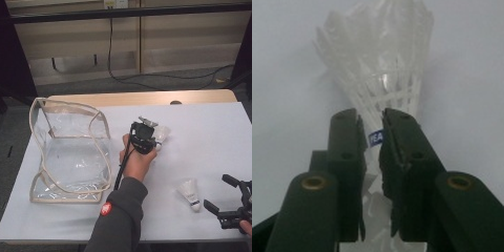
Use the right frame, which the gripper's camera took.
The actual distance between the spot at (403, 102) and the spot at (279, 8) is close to 5 in.
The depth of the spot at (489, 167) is 6 in.
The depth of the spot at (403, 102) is 6 in.
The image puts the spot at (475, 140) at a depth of 7 in.
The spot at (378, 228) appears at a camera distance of 4 in.
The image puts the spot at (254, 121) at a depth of 6 in.
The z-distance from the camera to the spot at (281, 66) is 7 in.
